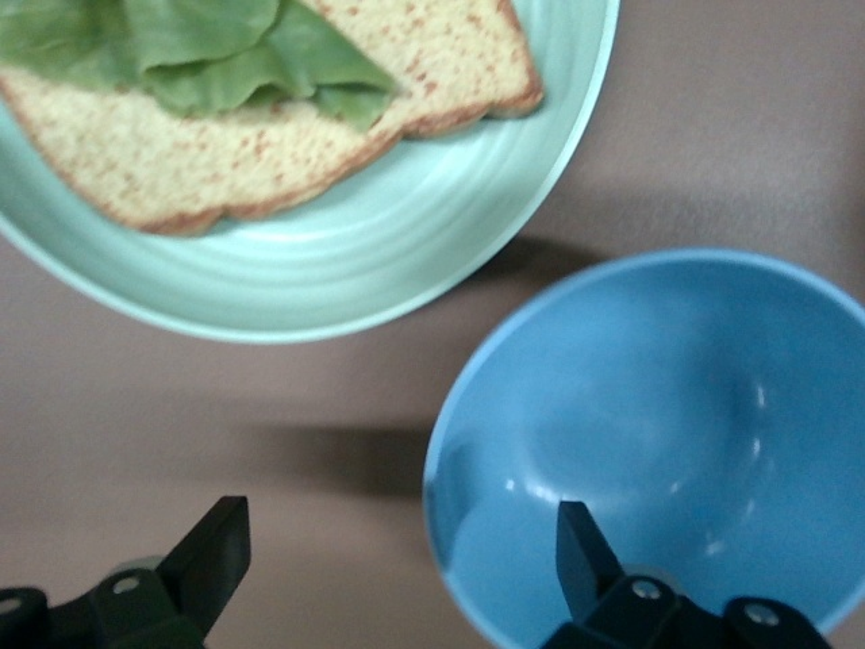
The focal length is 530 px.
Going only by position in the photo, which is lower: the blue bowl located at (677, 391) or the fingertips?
the fingertips
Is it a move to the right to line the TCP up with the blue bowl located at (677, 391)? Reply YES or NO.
YES
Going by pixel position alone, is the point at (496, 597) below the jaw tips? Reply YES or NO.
YES
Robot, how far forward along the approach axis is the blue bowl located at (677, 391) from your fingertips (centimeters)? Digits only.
2.5
